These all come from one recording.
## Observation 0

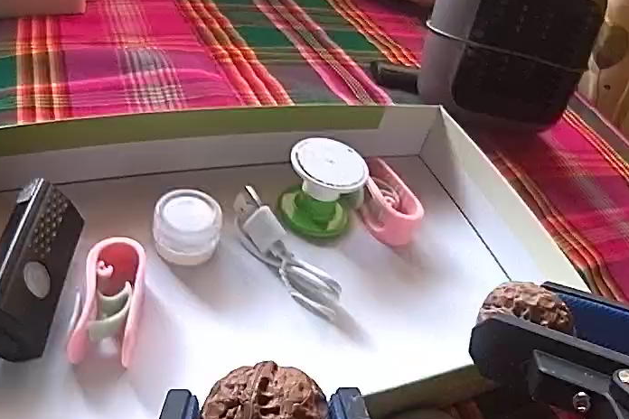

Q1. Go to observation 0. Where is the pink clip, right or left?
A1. Left

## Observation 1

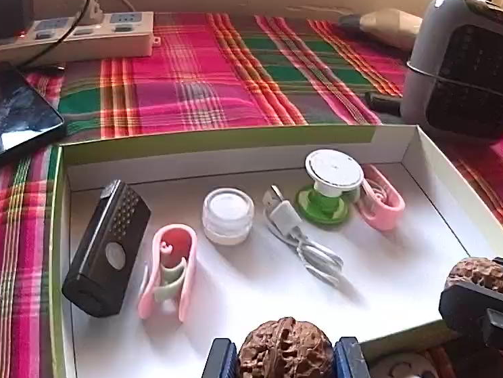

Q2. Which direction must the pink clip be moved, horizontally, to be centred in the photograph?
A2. Right

